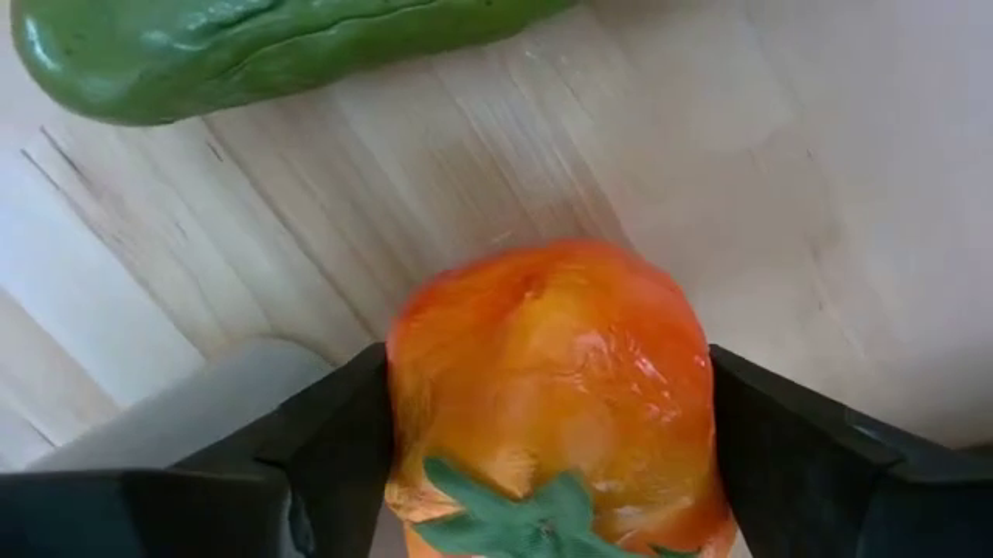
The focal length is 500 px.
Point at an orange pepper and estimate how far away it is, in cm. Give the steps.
Location: (546, 372)
Endpoints: (391, 399), (712, 399)
Size in the image = 712 - 391 = 321 px
Real size ≈ 5.7 cm
Depth = focal length * real size / size in the image = 500 * 5.7 / 321 = 8.9 cm
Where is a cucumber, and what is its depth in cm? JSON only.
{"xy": [233, 56], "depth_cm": 8.7}
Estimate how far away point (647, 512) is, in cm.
8.2
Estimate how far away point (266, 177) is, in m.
0.13
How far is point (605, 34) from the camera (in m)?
0.11
